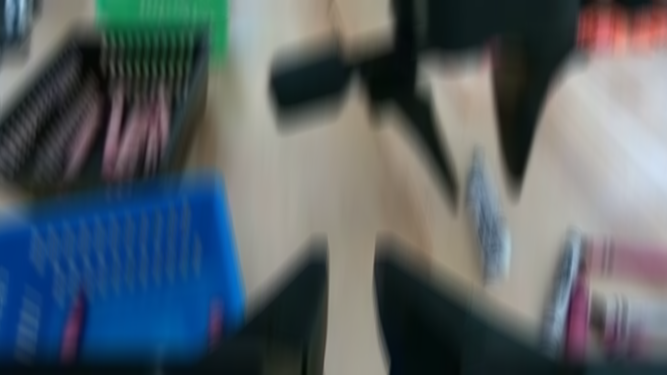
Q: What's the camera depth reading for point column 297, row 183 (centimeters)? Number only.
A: 28.5
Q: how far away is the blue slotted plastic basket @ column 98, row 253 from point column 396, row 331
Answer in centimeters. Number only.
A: 17.6
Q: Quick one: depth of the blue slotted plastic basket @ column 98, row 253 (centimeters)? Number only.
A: 20.4
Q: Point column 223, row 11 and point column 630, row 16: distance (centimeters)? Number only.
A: 29.1
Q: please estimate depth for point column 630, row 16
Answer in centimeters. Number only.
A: 17.8
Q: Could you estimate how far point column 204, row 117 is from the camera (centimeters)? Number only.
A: 33.2
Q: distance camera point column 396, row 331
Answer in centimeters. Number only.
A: 8.5
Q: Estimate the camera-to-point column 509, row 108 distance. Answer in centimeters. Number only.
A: 21.9
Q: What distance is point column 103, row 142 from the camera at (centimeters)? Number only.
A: 30.4
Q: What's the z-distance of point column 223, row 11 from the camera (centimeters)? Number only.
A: 35.6
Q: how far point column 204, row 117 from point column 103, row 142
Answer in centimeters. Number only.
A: 7.6
